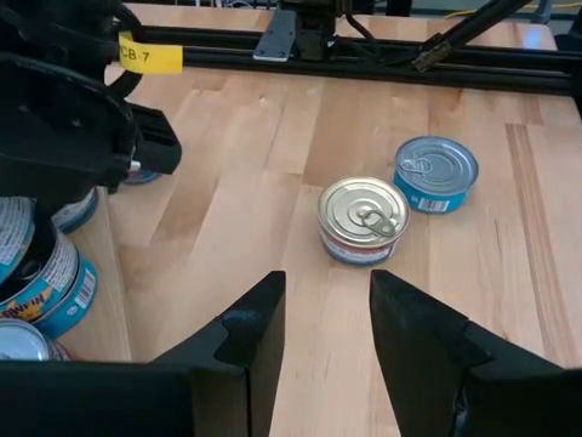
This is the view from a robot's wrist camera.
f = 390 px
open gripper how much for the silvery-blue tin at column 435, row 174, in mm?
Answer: 81mm
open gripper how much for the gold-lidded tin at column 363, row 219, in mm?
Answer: 81mm
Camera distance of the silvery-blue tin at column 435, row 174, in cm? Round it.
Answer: 40cm
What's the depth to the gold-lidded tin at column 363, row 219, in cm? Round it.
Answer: 36cm
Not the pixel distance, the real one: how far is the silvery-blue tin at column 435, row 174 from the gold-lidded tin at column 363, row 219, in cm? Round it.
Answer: 10cm
